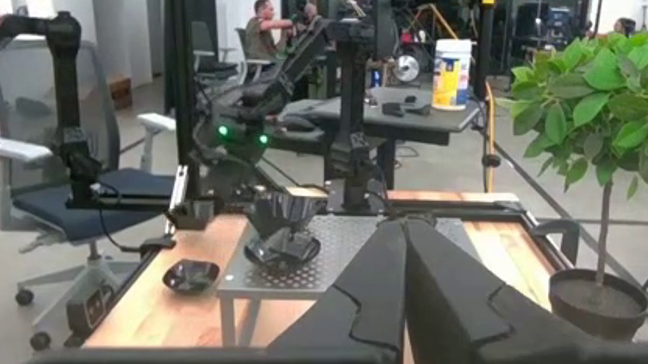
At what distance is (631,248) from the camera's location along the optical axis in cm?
273.4

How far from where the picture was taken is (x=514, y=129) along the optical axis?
1.907 feet

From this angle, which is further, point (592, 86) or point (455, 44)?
point (455, 44)

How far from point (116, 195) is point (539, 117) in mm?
943

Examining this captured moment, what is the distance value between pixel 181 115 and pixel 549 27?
17.825ft

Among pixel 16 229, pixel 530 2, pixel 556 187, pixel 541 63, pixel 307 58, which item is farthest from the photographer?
pixel 530 2

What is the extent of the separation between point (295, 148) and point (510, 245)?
0.72 m

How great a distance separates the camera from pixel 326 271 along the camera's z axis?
0.60 m

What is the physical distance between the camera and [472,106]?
156.0 cm

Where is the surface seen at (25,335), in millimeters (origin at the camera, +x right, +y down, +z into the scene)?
(-1155, 594, 2063)

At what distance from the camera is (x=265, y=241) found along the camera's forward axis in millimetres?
634

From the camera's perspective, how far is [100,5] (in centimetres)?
574.2

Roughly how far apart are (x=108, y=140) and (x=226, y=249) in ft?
5.19

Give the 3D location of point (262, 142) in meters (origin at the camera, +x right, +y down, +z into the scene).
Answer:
(-0.107, -0.071, 0.905)

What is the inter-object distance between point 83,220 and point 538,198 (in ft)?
9.26

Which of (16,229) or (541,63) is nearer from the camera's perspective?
(541,63)

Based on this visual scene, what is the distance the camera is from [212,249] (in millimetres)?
947

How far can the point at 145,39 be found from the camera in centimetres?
622.3

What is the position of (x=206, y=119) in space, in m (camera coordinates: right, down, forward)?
(-0.204, -0.111, 0.896)

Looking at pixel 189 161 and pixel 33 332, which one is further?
pixel 33 332

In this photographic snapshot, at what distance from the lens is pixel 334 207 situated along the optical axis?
1.10 metres

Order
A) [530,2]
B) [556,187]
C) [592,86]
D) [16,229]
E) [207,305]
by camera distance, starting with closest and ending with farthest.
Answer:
[592,86]
[207,305]
[16,229]
[556,187]
[530,2]

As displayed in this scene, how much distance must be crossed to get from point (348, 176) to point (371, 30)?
1.020 ft
